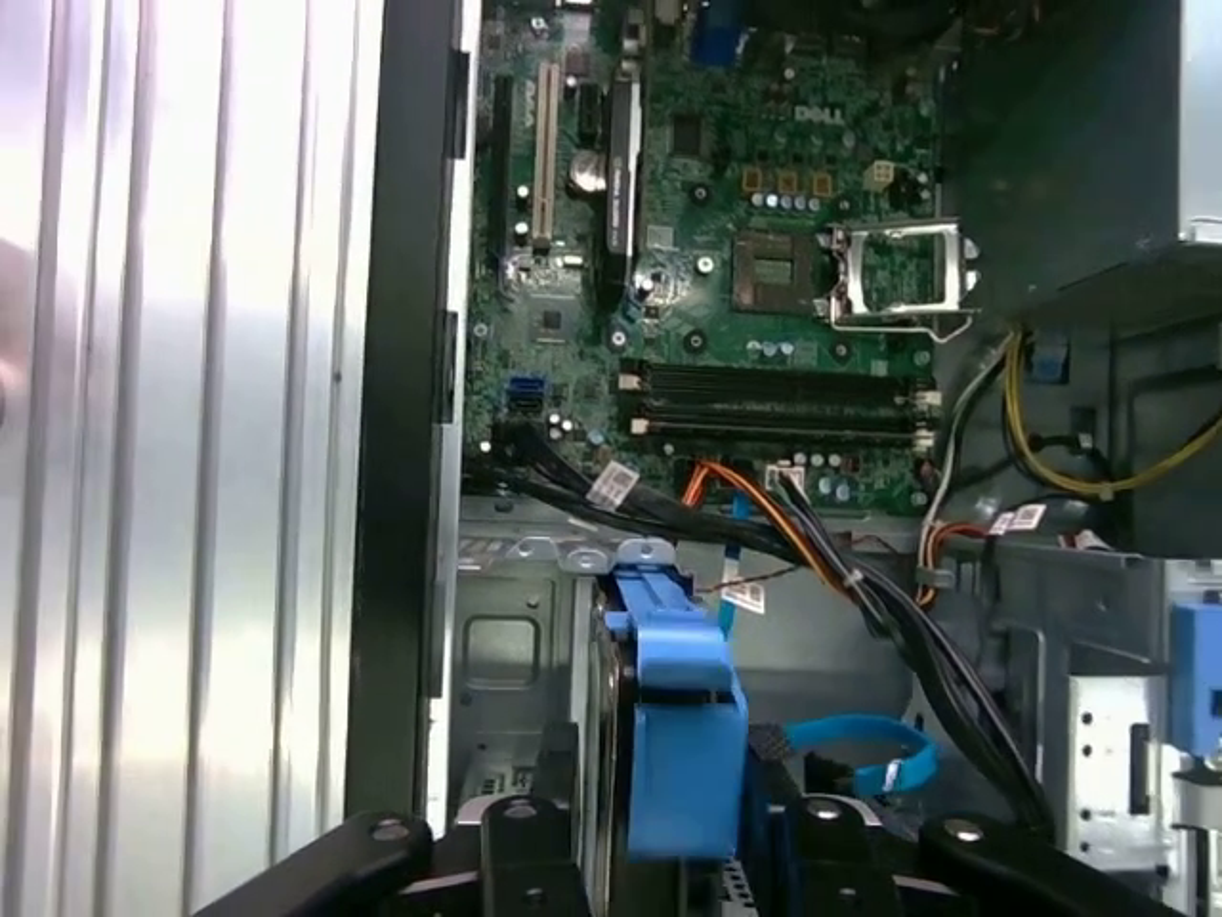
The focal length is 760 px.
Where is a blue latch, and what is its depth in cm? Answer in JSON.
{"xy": [690, 721], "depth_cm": 12.5}
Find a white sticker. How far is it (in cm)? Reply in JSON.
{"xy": [613, 486], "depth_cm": 29.9}
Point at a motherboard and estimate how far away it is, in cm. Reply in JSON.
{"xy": [673, 153], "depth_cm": 37.7}
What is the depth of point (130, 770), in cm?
36.1
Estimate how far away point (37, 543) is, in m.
0.359
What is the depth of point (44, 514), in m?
0.360
